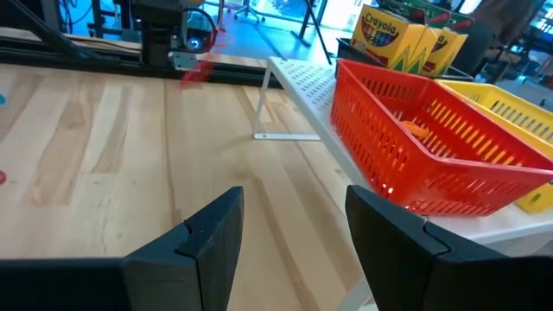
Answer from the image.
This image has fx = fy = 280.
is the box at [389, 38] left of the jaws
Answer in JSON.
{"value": false}

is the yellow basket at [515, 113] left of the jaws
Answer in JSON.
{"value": false}

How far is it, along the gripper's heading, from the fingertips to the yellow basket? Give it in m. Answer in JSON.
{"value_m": 0.213}

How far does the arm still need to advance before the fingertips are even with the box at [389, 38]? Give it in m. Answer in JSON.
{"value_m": 0.227}

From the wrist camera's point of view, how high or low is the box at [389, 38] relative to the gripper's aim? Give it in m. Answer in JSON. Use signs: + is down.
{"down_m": -0.067}

